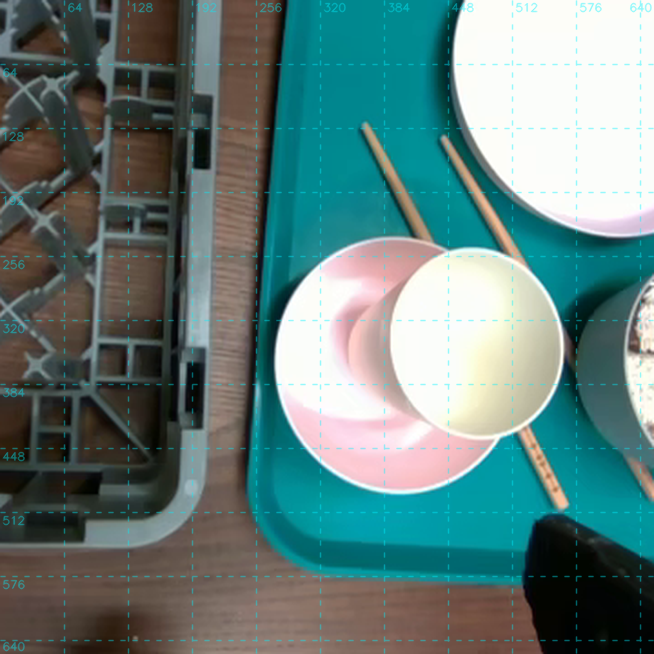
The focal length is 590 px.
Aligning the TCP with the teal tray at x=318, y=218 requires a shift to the right.
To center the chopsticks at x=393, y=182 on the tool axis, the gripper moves 3.2in to the right and 0.0in up.
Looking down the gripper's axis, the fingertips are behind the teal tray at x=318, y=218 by 9.7in.
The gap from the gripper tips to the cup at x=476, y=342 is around 7.2in.
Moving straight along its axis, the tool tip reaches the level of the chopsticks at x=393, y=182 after 10.2in.
